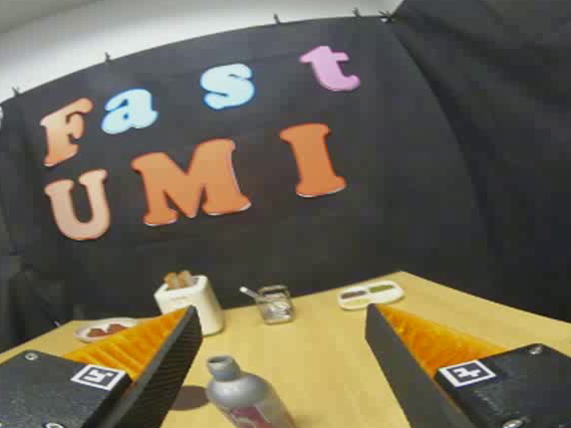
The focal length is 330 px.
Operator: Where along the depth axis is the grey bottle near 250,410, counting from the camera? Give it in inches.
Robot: approximately 10.1 in
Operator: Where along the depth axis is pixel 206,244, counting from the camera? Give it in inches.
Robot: approximately 38.7 in
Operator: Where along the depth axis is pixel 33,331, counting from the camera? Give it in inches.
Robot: approximately 33.0 in
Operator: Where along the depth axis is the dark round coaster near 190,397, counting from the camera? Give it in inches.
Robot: approximately 17.4 in
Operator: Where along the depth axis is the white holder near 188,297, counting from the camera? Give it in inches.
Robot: approximately 28.5 in
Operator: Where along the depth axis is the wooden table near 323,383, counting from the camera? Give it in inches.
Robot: approximately 17.2 in
